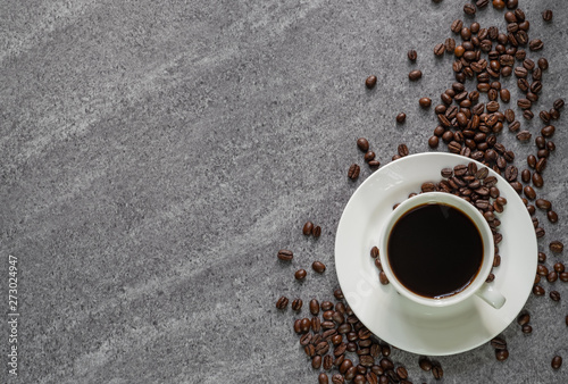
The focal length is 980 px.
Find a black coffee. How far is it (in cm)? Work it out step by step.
Pixel: (435, 250)
Edge pixels: (390, 234), (478, 267)
Apparent size = √((478 − 390)² + (267 − 234)²) = 94 px
True size ≈ 6.8 cm
Depth = focal length × true size ÷ apparent size = 980 × 6.8 ÷ 94 = 70.9 cm
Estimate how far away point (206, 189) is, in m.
0.761
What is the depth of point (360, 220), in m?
0.717
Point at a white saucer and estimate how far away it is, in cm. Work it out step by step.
Pixel: (403, 310)
Edge pixels: (344, 210), (512, 319)
Apparent size = √((512 − 344)² + (319 − 210)²) = 200 px
True size ≈ 14.7 cm
Depth = focal length × true size ÷ apparent size = 980 × 14.7 ÷ 200 = 72.0 cm
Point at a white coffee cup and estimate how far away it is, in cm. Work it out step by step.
Pixel: (483, 269)
Edge pixels: (399, 206), (500, 307)
Apparent size = √((500 − 399)² + (307 − 206)²) = 143 px
True size ≈ 10.1 cm
Depth = focal length × true size ÷ apparent size = 980 × 10.1 ÷ 143 = 69.2 cm
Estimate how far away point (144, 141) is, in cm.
76.6
